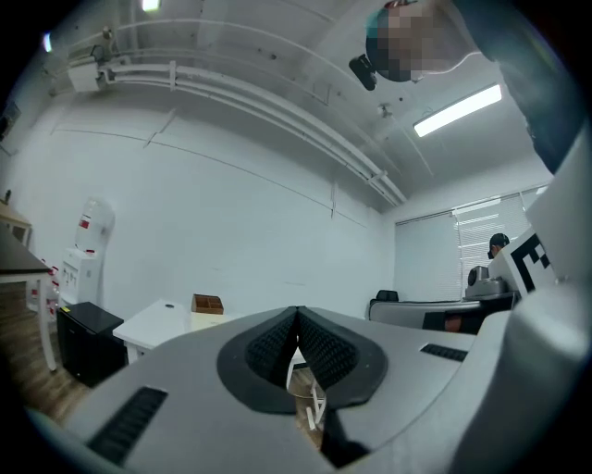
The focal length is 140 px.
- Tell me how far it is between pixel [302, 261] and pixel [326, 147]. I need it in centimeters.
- That's roughly 148.7 centimeters.
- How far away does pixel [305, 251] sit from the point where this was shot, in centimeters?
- Close to 164.7 centimeters.
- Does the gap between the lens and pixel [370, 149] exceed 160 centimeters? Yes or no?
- Yes
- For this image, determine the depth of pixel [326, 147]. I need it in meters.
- Approximately 1.614 meters.
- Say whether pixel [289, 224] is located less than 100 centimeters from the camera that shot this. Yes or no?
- No
